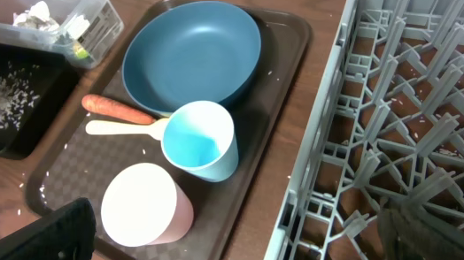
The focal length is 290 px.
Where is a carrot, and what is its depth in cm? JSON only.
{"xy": [97, 104], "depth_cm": 42.1}
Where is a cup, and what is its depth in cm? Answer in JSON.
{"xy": [147, 210], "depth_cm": 26.7}
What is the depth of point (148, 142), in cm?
40.1
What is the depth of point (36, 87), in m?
0.503
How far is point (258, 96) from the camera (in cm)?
39.9
